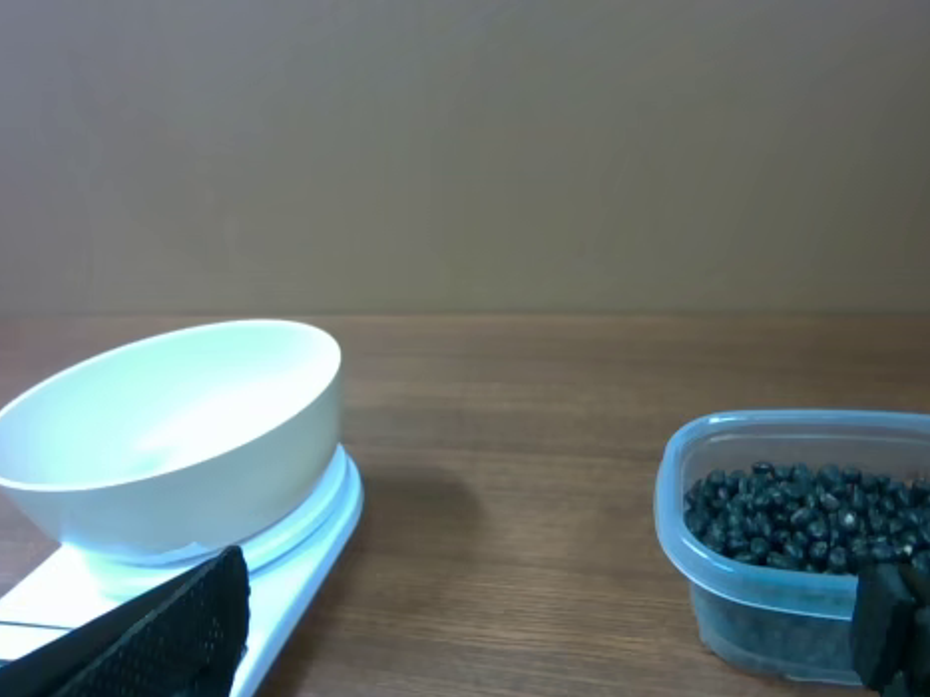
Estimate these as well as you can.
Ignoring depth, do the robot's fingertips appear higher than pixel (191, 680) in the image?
Yes.
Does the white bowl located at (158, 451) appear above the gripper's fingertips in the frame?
Yes.
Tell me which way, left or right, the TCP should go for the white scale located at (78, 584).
Confirmed: left.
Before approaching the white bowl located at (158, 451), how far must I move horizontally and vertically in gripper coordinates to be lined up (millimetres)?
Move the gripper 242mm left and 139mm down.
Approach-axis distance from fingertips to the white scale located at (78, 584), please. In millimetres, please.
Looks like 170mm.
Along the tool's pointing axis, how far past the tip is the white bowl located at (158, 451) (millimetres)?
252mm along the approach axis.
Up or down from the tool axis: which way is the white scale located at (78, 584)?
It's down in the gripper's frame.
